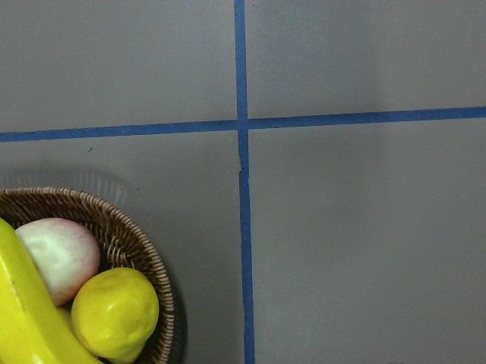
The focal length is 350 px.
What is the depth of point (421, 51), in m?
0.328
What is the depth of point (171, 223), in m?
0.354
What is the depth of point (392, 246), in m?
0.334
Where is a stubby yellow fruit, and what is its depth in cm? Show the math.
Position in the image: (114, 311)
Endpoints: (80, 290), (151, 334)
Apparent span = √((151 - 80)² + (334 - 290)²) = 84 px
Actual span ≈ 7.0 cm
Distance = focal length · actual span / apparent span = 350 · 7.0 / 84 = 29.2 cm
